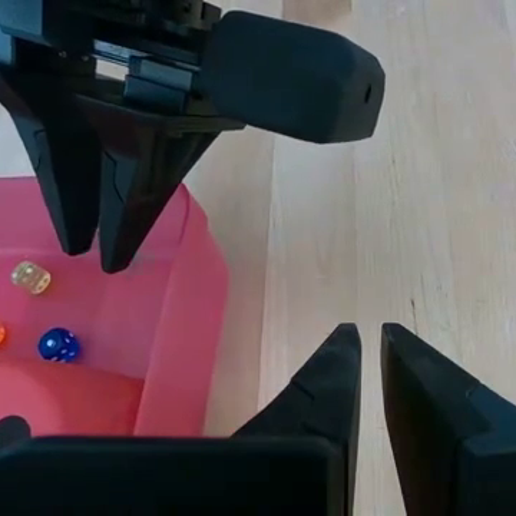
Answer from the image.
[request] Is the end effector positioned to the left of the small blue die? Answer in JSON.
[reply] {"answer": false}
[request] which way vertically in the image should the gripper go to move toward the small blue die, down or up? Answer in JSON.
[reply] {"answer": "down"}
